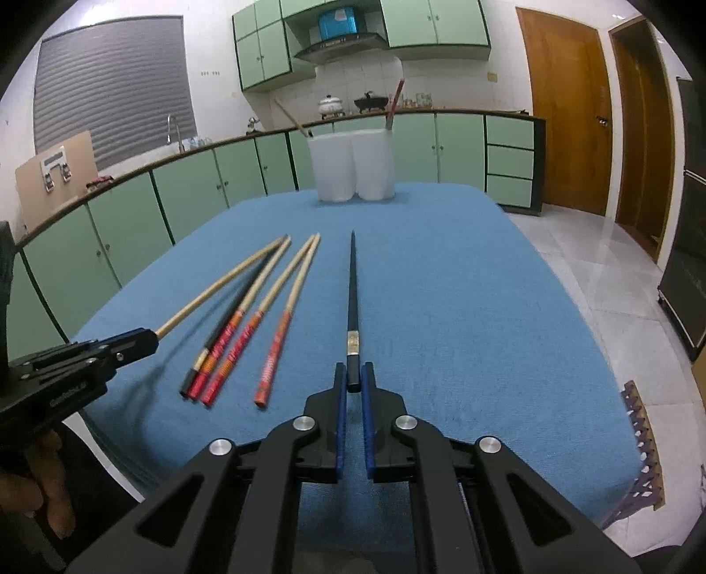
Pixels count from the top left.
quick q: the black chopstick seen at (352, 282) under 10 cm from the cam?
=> no
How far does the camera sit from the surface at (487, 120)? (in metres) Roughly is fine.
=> 1.43 m
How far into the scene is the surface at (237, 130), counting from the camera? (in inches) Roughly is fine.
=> 84 in
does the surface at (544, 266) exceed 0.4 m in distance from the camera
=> no
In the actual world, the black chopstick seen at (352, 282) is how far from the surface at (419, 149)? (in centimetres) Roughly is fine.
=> 200 cm
